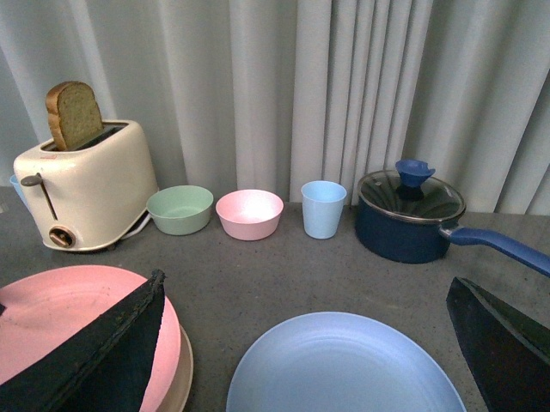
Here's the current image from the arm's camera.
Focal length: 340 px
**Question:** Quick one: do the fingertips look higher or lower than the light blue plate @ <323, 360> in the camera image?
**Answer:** In the camera image, the fingertips appear higher than the light blue plate @ <323, 360>.

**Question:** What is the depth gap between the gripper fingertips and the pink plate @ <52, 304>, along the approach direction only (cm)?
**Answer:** 21.6 cm.

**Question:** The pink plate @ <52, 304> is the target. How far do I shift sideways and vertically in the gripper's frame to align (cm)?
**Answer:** The gripper should go 27.3 cm to the left and 22.9 cm down.

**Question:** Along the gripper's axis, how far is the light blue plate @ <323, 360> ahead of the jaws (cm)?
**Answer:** About 16.9 cm.

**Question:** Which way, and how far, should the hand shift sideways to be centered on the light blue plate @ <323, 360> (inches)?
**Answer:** Probably 1.8 in to the right.

